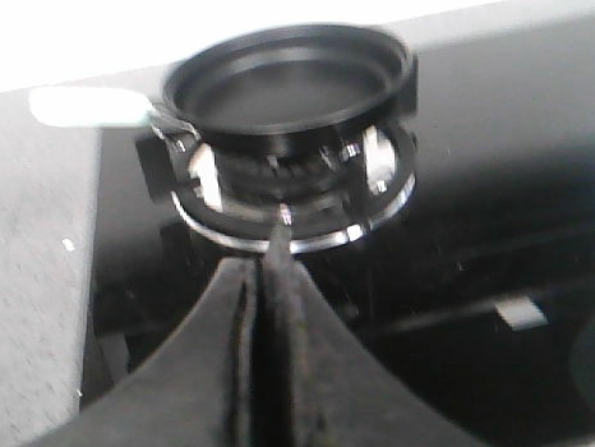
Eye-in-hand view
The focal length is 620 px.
How far is pixel (299,385) away from pixel (497,409) (mm)?
Answer: 249 millimeters
What is the depth value of pixel (86,348) (mm)?
Answer: 352 millimeters
Based on this photo, what's the distance between pixel (374,294) and pixel (86,348) (mm)?
Answer: 164 millimeters
Give me the difference in range between pixel (183,104) and pixel (299,385), the first being farther. Measure in mm.
Answer: 330 millimeters
Which of these is closer to the viewer: pixel (374,294) or pixel (234,105)?
Answer: pixel (374,294)
So which is further, pixel (184,290) or pixel (497,409)?
Answer: pixel (184,290)
